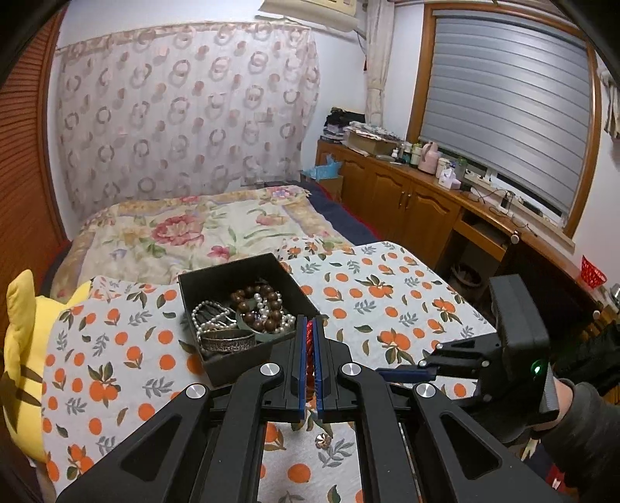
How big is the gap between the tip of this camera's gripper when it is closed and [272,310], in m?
0.15

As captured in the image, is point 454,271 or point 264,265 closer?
point 264,265

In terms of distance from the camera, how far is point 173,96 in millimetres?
1256

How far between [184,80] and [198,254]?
4.976 feet

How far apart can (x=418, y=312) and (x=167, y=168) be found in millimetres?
1997

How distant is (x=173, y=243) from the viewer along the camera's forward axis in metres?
0.85

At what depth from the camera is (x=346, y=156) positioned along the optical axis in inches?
72.37

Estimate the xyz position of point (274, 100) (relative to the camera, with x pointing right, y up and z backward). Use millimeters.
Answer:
(-298, 1382, -1655)

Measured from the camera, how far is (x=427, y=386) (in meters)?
0.07

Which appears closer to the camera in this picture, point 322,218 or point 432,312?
point 432,312

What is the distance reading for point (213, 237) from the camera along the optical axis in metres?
0.93

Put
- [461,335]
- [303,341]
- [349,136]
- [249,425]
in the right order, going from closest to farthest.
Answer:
1. [249,425]
2. [303,341]
3. [461,335]
4. [349,136]

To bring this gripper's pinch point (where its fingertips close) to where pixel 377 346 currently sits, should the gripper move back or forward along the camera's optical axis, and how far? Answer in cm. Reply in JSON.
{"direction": "forward", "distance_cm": 15.1}

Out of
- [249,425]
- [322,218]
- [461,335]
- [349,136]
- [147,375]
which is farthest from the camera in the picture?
[349,136]

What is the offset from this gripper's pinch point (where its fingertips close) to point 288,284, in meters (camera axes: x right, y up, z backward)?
(-0.025, 0.009, -0.155)

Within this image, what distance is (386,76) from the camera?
1594mm

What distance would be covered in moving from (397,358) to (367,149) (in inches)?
68.70

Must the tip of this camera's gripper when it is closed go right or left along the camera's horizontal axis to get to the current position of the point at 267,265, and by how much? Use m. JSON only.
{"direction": "left", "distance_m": 0.055}

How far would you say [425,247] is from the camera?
139.6cm

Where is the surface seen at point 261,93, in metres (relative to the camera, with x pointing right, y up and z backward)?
(-0.398, 1.410, -1.578)

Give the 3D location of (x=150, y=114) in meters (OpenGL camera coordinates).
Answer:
(-1.208, 1.131, -1.238)

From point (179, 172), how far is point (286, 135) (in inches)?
38.77

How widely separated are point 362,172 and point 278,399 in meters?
1.87

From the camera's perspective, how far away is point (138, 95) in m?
1.08

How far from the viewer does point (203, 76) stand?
127.4cm

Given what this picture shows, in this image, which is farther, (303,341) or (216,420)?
(303,341)

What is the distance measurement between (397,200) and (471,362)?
150.6 centimetres
